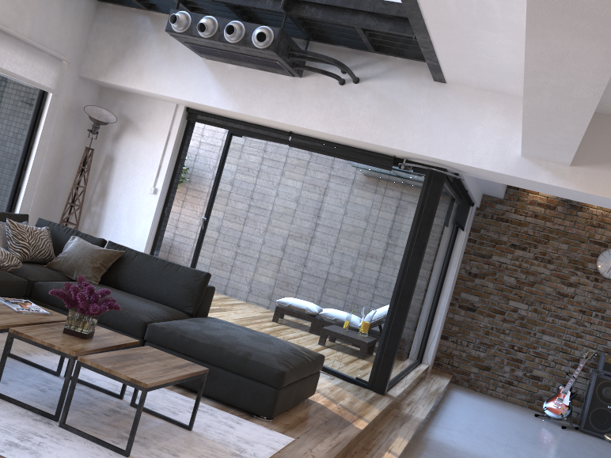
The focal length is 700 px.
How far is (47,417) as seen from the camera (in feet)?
11.2

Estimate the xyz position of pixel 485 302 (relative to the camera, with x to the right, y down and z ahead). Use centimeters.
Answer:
(227, 93, 897)

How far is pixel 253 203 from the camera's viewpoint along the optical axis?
23.9 feet

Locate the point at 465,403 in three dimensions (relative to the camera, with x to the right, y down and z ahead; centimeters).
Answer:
(180, 195, 799)

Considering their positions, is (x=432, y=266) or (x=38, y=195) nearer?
(x=38, y=195)

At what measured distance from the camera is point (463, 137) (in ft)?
18.5

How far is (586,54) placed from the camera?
9.31ft

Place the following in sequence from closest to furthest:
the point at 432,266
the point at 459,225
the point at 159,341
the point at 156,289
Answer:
the point at 159,341
the point at 156,289
the point at 432,266
the point at 459,225

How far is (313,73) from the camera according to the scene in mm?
6029

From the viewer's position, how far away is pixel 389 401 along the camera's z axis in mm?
6004

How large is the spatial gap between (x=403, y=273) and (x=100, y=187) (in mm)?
3132

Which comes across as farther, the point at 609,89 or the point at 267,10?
the point at 267,10

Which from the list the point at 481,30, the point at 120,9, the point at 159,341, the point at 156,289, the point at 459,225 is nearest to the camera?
the point at 481,30

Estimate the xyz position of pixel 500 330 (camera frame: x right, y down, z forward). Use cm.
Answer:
(244, 126, 889)

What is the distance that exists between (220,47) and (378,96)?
1.37 meters

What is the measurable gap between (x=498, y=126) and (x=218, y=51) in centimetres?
237

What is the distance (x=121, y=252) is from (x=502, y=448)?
3761 millimetres

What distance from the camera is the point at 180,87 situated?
6386 millimetres

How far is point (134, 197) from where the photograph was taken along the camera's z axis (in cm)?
689

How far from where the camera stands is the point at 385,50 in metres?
5.81

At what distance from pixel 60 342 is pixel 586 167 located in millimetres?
3967

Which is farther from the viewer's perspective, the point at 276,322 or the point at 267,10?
the point at 276,322

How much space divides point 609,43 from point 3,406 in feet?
10.3
